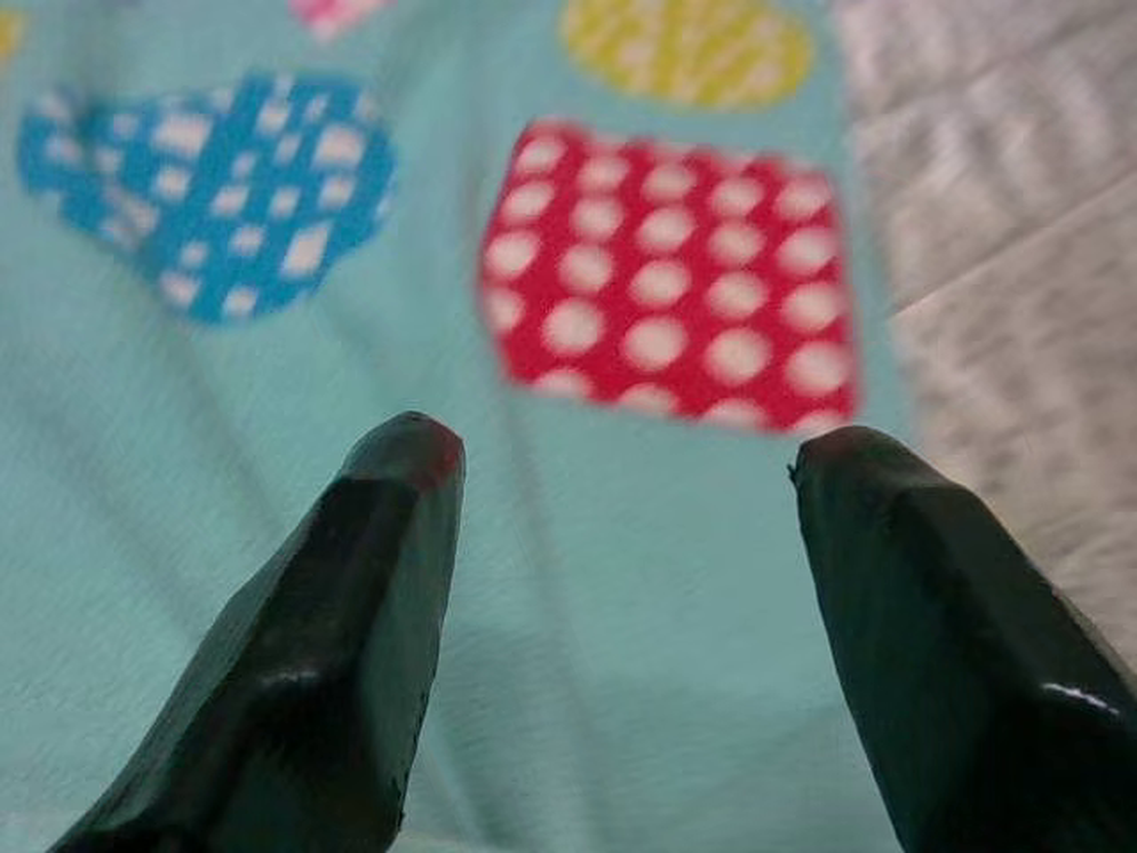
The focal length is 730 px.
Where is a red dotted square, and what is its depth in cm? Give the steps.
Position in the image: (661, 279)
Endpoints: (483, 247), (851, 308)
Span in pixels = sqrt((851 - 483)^2 + (308 - 247)^2) = 373 px
Physical span ≈ 13.7 cm
Distance from the camera = focal length * physical span / span in pixels = 730 * 13.7 / 373 = 26.8 cm
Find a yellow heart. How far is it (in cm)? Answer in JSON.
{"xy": [707, 54], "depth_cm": 36.7}
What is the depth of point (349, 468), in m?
0.085
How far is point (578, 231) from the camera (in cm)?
27.1
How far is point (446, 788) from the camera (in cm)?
14.2
